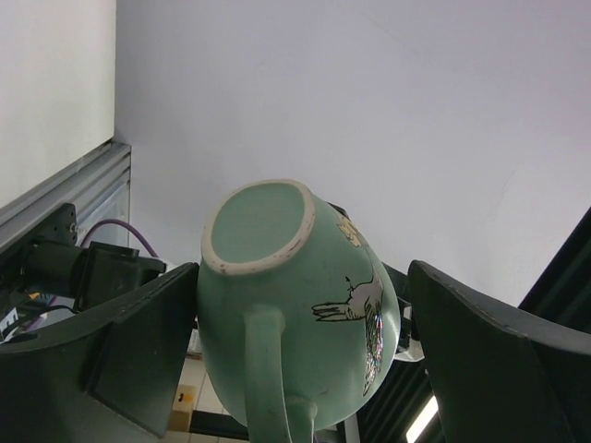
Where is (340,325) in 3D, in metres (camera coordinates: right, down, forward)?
(0.013, 0.033, 0.114)

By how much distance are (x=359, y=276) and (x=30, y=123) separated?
42.7 cm

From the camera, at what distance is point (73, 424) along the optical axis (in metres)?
0.071

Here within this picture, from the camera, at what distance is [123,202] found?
0.696m

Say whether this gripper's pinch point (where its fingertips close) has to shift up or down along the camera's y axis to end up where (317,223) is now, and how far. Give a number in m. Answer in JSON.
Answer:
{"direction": "up", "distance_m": 0.019}

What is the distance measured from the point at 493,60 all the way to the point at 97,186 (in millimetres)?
685

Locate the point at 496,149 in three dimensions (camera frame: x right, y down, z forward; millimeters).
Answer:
(368, -137, 671)

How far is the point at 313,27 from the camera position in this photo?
1.891 feet

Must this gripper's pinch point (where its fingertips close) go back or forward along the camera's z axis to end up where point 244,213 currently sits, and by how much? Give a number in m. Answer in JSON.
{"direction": "back", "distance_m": 0.019}

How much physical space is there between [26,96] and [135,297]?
0.389 metres

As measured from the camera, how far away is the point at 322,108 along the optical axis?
64.0 cm

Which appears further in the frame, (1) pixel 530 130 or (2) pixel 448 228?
(2) pixel 448 228

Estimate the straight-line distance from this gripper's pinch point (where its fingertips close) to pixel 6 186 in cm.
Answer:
38.3

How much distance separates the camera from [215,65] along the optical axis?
0.606m

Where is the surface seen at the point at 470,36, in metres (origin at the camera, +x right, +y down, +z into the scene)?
(0.276, -0.302, 0.579)

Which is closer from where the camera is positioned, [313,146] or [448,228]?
[313,146]

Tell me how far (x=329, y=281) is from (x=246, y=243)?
3.0 centimetres

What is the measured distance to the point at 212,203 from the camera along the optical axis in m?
0.738

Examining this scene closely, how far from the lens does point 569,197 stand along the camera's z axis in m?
0.719

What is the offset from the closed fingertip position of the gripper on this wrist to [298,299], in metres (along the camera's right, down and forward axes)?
(-0.001, 0.004, -0.040)

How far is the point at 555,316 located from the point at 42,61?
255.6 cm

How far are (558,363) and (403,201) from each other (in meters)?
0.693

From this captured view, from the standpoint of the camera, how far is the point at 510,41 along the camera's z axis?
581 millimetres

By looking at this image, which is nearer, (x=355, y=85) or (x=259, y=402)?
(x=259, y=402)

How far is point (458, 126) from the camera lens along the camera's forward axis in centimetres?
65.3

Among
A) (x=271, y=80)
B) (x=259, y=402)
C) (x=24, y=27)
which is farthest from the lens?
(x=271, y=80)

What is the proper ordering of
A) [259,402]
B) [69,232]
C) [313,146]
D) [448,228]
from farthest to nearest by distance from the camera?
1. [448,228]
2. [313,146]
3. [69,232]
4. [259,402]
